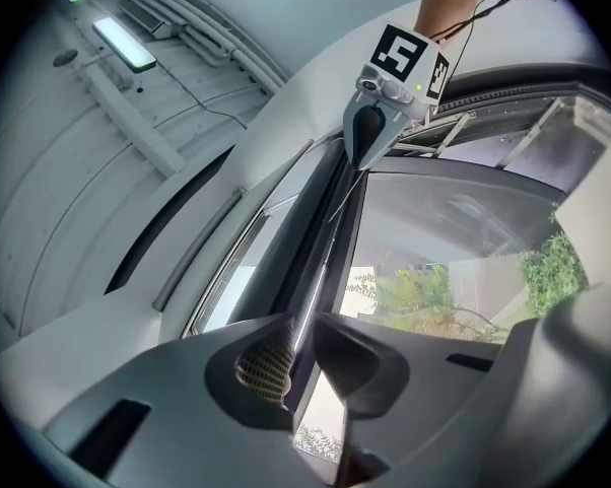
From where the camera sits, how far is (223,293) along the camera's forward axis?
2.189ft

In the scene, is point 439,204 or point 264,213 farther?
point 264,213

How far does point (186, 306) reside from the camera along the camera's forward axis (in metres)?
0.20

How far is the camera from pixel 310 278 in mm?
194

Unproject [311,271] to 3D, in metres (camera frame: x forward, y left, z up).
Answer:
(0.198, -0.007, -0.036)

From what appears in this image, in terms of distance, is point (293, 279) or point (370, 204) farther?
point (370, 204)

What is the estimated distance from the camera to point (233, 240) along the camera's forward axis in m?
0.26

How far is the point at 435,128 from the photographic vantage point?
0.856 ft

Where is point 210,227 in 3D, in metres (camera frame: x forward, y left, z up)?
(0.736, 0.496, 0.081)

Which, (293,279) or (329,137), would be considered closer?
(293,279)

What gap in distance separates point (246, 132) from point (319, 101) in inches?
13.21

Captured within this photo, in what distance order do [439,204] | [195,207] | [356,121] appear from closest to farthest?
[356,121]
[439,204]
[195,207]

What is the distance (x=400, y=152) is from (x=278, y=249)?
0.43m

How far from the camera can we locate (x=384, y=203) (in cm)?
50.5

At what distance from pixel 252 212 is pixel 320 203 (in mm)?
137

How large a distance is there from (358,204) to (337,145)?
0.696 ft

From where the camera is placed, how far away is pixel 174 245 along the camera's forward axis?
631mm

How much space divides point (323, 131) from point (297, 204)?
0.38 m

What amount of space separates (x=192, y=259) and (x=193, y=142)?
0.98 meters

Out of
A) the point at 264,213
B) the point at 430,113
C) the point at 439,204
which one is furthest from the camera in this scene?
the point at 264,213

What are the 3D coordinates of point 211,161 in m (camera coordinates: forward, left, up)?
(0.881, 0.643, 0.551)

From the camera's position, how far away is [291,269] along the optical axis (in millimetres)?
203

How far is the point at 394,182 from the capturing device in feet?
1.37
